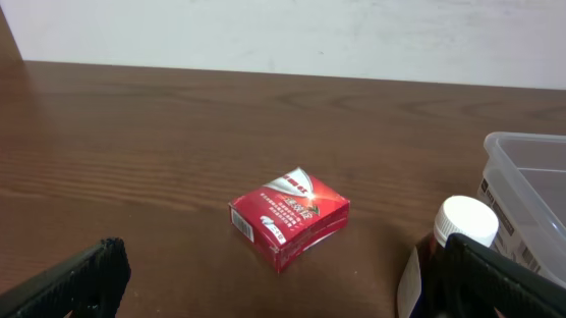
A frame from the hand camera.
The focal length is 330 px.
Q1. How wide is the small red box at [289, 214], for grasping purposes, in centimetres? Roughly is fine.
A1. 8

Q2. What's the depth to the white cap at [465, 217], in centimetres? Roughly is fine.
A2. 18

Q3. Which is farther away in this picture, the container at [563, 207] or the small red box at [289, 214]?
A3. container

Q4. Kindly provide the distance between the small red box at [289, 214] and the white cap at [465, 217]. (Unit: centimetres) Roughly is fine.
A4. 14

